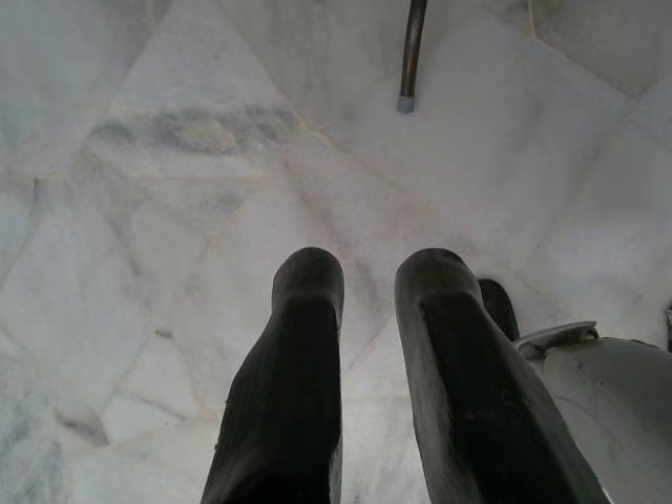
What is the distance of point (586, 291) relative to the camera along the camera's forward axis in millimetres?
558

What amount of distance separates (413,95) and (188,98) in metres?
0.334

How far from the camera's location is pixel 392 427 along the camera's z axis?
597 millimetres

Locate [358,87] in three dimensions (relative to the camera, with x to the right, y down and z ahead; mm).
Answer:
(27, -228, 597)

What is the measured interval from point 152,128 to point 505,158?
20.41 inches

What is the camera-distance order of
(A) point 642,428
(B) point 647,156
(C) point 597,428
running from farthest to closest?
(B) point 647,156 → (C) point 597,428 → (A) point 642,428

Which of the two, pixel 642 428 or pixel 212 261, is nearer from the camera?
pixel 642 428

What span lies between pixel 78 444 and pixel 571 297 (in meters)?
0.784

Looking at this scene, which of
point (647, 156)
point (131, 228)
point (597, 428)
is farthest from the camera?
point (131, 228)

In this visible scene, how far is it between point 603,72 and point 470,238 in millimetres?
270

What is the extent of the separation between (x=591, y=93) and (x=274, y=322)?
0.622 meters

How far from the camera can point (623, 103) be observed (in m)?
0.546

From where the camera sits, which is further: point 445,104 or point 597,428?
point 445,104

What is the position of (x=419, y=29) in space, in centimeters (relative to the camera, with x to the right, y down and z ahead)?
(9.5, -26.3, 50.8)

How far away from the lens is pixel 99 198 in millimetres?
677

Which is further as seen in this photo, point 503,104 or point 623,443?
point 503,104

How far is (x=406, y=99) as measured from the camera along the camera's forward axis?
56.5cm

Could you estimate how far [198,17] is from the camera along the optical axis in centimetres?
63.5

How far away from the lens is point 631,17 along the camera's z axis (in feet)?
1.781

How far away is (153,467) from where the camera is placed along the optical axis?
0.668 metres

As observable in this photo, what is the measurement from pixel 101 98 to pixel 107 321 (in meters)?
0.353

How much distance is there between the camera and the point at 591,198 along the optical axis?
1.822 ft

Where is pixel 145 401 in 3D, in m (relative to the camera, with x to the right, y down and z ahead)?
(-0.304, 0.237, 0.669)
